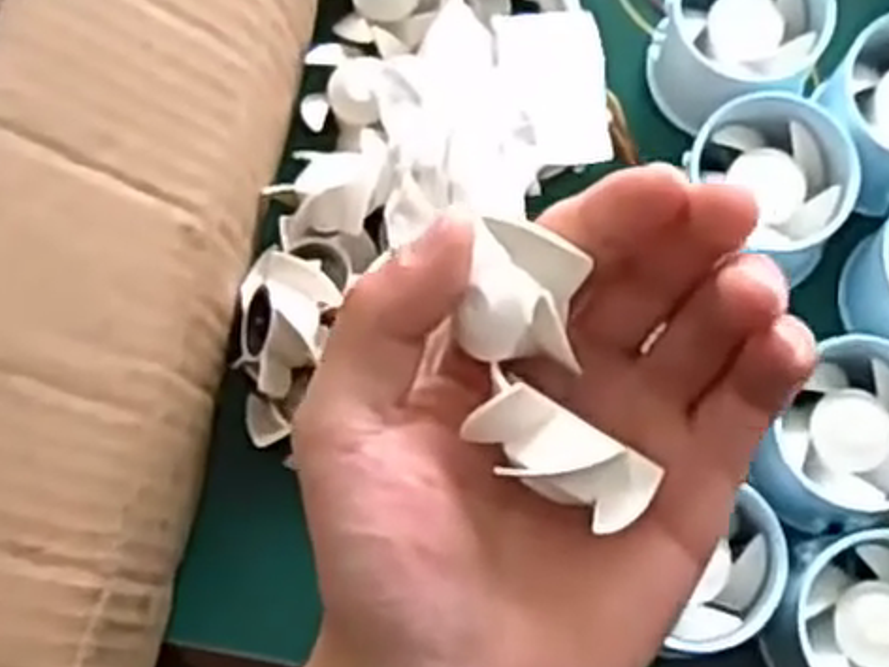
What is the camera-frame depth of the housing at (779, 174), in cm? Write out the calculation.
Opposite edges: (719, 108), (841, 230)
True span across the view ~ 5.5 cm
Apparent span = sqrt((841 - 719)**2 + (230 - 108)**2) = 173 px
Focal length ~ 1300 px
Distance = focal length * true span / apparent span = 1300 * 5.5 / 173 = 41.3 cm
